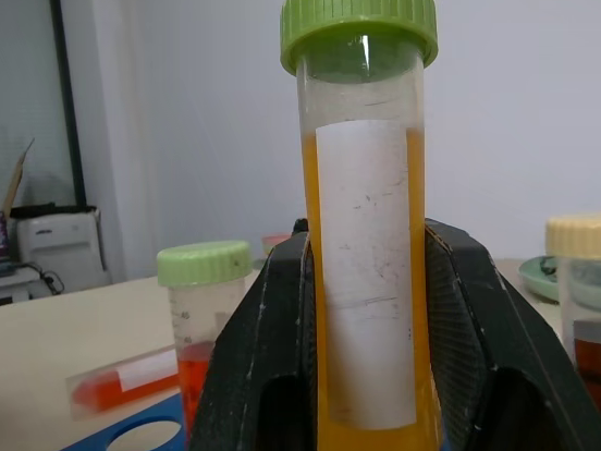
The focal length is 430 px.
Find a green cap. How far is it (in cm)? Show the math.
Pixel: (210, 263)
Edge pixels: (158, 268), (251, 258)
Size in the image = sqrt((251 - 158)**2 + (268 - 258)**2) = 94 px
Physical size ~ 3.4 cm
Distance = focal length * physical size / size in the image = 430 * 3.4 / 94 = 15.6 cm
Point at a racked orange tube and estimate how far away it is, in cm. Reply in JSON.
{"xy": [357, 26], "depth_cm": 7.8}
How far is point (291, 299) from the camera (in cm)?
7.0
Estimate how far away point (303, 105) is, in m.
0.088
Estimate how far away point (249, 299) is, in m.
0.072
